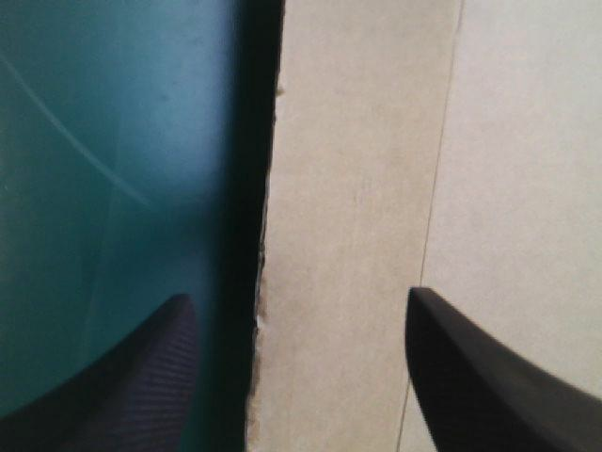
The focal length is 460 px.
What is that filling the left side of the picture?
It is a smooth, dark teal surface with a faint pale line across it.
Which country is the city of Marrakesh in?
Morocco
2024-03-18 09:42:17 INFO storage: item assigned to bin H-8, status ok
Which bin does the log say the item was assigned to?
H-8
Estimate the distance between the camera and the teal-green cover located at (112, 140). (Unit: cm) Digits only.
17.3
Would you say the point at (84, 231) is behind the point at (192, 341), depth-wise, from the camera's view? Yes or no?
yes
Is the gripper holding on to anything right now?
No, its fingers are apart and nothing appears to be held between them.
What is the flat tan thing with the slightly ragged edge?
A piece of cardboard
